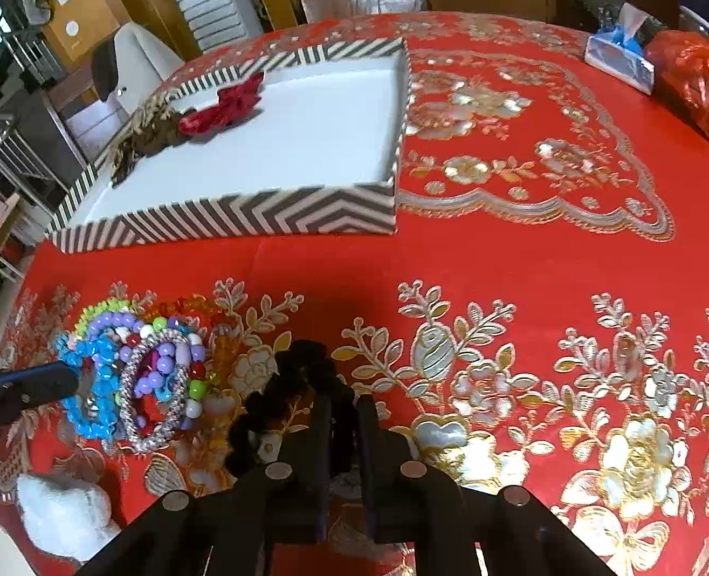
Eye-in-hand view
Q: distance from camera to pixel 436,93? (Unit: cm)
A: 25.2
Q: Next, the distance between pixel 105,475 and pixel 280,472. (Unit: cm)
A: 15.0
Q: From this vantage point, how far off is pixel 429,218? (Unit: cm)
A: 17.9
